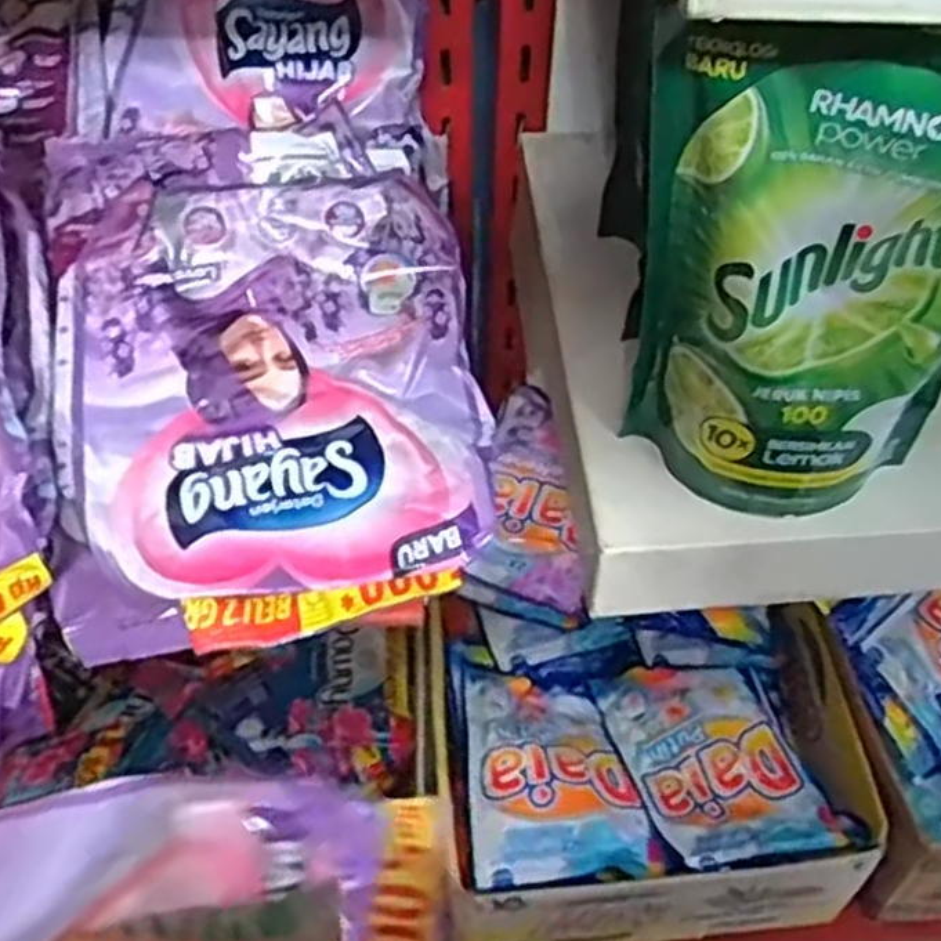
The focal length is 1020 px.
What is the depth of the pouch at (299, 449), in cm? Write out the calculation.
Opposite edges: (273, 186), (273, 642)
Real size ≈ 17.0 cm
Size in pixels = 642 − 186 = 456 px
Distance = focal length × real size ÷ size in pixels = 1020 × 17.0 ÷ 456 = 38.0 cm
